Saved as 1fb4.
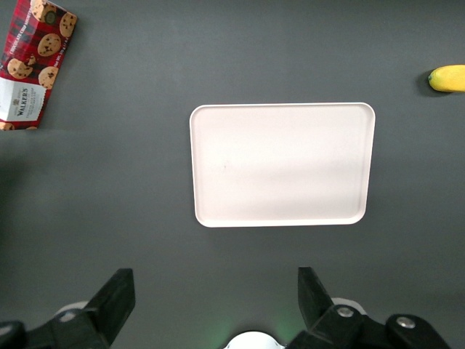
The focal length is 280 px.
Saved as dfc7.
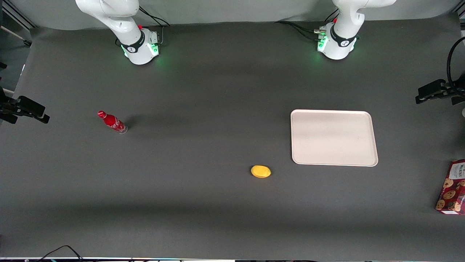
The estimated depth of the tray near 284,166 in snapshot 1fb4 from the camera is 23.0 inches.
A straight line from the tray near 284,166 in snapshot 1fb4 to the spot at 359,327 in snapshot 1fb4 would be 19.6 inches long.
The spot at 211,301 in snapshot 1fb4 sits 26.0 inches from the camera.
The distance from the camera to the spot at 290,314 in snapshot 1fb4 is 26.2 inches.
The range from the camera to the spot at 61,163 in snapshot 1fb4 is 23.0 inches.
